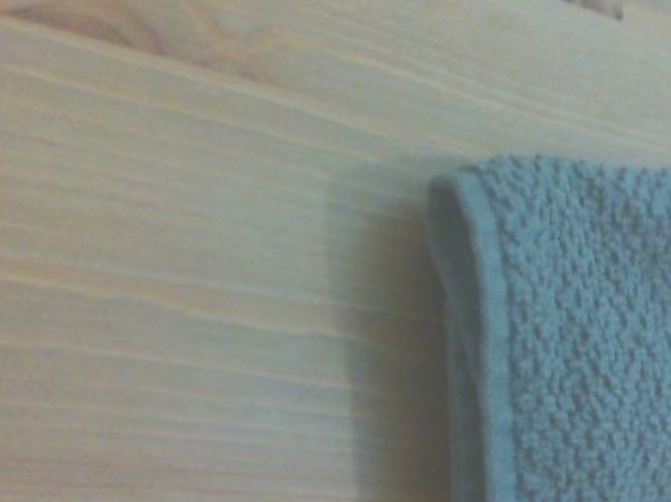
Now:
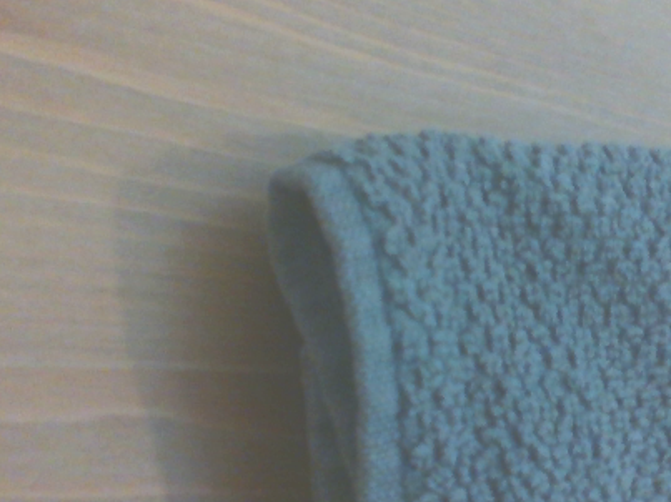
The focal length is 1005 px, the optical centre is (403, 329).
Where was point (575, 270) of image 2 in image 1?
[649, 258]
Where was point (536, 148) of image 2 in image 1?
[623, 169]
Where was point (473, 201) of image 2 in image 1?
[571, 203]
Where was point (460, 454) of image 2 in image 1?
[552, 373]
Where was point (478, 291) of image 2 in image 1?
[572, 265]
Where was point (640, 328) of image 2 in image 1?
out of view
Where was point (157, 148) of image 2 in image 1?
[354, 163]
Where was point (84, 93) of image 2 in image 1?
[310, 126]
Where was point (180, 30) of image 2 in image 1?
[373, 86]
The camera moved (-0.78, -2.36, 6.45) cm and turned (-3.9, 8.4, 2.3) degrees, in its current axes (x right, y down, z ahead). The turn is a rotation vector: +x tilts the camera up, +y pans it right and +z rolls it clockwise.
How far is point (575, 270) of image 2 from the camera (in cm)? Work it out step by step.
Match in image 1: (649, 258)
Lens distortion: small
Corrected for the turn = (649, 258) rotated by (3.9, -8.4, -2.3) degrees = (494, 185)
Parallax in y = 185 - 270 = -85 px
Pixels from centre = 185 - 329 = -144 px
Depth = (focal length * move down - pixels from centre * move ahead) / parallax = (1005 * (-2.36) - (-144) * 6.45) / (-85) = (-2371.8 - (-928.8)) / (-85) = -1443 / (-85) = 17.0 cm
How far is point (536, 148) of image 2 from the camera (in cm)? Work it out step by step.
Match in image 1: (623, 169)
Lens distortion: small
Corrected for the turn = (623, 169) rotated by (3.9, -8.4, -2.3) degrees = (466, 96)
Parallax in x = 466 - 536 = -70 px
Pixels from centre = 466 - 403 = 63 px
Depth = (focal length * move right - pixels from centre * move ahead) / parallax = (1005 * (-0.78) - 63 * 6.45) / (-70) = (-783.9 - 406.35) / (-70) = -1190.25 / (-70) = 17.0 cm
